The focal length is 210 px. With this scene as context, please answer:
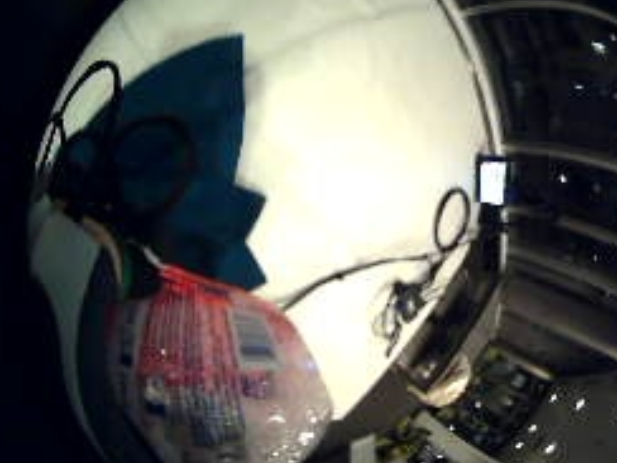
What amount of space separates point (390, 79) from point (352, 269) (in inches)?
12.03

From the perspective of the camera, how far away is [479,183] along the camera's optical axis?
1.270 feet

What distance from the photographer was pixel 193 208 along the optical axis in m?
0.201

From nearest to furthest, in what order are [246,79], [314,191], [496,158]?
[246,79] < [314,191] < [496,158]

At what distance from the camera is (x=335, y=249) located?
0.292 m

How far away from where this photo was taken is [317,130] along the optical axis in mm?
230

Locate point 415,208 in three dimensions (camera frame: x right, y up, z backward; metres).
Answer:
(0.188, 0.040, -0.331)

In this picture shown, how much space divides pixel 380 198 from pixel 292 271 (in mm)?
169

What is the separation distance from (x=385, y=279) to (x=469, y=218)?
0.295 meters

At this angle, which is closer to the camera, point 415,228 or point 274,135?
point 274,135

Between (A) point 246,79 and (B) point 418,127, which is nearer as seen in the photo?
(A) point 246,79

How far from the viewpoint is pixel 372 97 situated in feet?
0.800

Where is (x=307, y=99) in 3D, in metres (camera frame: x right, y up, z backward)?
(-0.009, 0.153, -0.213)

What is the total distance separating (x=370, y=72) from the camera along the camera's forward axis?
0.229m

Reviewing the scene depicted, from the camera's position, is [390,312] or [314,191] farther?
[390,312]

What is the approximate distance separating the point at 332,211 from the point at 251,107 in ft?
0.534

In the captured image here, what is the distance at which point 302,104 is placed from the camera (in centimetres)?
21.3

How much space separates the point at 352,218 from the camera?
29.0 centimetres

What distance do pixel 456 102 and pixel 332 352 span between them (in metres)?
0.588

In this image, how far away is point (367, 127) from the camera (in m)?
0.256

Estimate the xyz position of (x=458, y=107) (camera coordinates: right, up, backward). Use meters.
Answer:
(0.312, 0.276, -0.311)

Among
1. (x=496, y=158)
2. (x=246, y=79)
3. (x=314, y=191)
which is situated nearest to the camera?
(x=246, y=79)

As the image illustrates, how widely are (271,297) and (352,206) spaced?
0.547 feet
